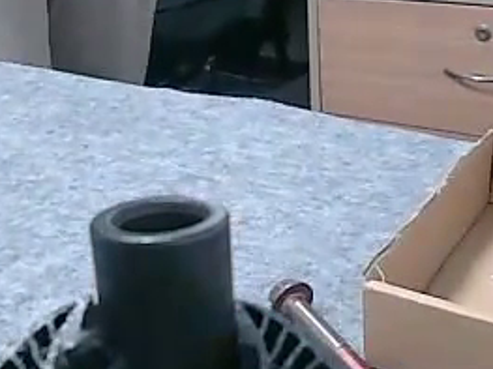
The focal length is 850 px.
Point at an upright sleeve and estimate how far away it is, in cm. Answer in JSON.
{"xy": [165, 300], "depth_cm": 11.5}
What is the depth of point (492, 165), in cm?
41.8
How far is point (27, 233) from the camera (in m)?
0.430
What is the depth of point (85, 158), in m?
0.500
